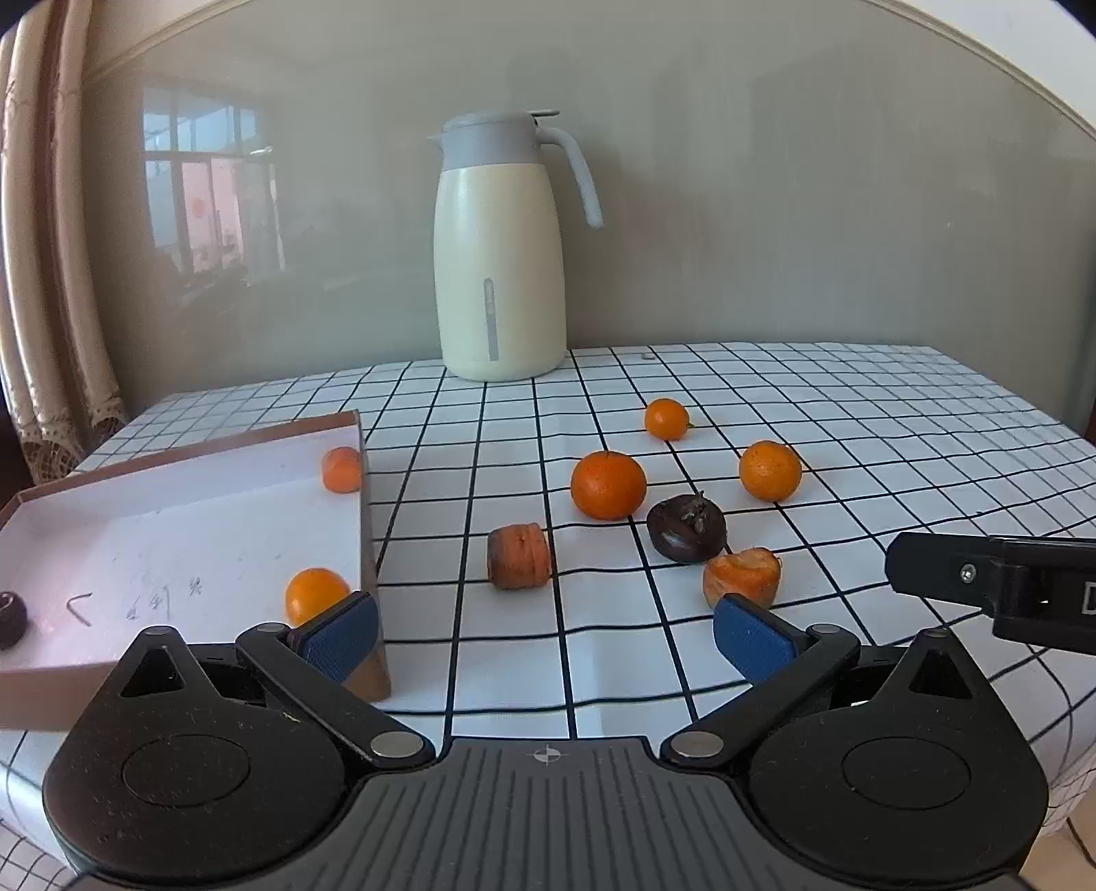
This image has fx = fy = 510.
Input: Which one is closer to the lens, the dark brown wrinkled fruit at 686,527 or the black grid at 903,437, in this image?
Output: That's the dark brown wrinkled fruit.
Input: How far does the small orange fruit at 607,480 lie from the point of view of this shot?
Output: Roughly 0.276 m from the viewpoint.
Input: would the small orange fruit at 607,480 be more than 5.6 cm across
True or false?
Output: false
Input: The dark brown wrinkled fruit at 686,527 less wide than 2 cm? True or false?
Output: false
